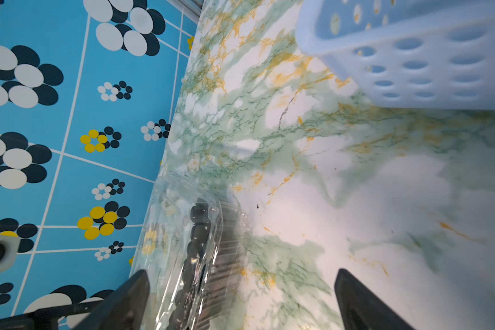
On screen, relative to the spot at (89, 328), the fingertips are higher.
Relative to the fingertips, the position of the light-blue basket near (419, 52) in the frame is higher.
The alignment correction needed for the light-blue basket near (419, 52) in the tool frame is 7.4cm right and 9.3cm up.
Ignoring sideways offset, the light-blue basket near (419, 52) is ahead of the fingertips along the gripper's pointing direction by 2.9cm.
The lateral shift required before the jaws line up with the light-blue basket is 7.4cm right.
